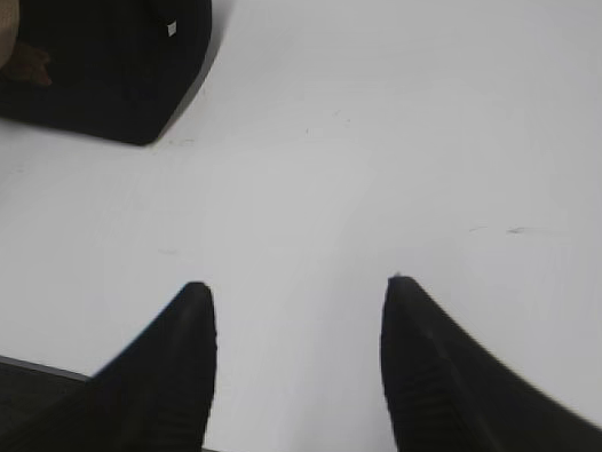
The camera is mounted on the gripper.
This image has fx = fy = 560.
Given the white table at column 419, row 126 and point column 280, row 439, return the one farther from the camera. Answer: The white table at column 419, row 126
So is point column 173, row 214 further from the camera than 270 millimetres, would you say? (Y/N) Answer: Y
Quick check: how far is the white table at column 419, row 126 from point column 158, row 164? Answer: 19.8 centimetres
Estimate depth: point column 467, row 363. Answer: 8.6 centimetres
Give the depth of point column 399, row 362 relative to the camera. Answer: 10.6 centimetres
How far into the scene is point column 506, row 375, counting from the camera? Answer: 8.4 centimetres
